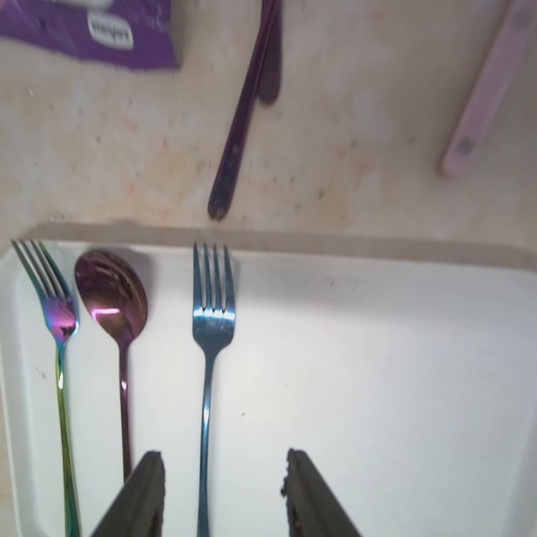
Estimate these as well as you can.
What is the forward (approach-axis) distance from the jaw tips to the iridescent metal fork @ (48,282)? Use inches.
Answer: about 3.4 inches
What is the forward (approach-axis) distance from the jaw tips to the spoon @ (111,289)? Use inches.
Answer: about 2.7 inches
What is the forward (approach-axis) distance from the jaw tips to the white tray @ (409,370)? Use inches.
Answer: about 2.3 inches
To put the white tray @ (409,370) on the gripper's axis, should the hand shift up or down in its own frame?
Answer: down
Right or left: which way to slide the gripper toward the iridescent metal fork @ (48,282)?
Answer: left
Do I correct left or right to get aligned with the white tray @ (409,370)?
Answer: right
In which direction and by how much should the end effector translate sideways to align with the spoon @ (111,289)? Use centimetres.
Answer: 6.1 centimetres left
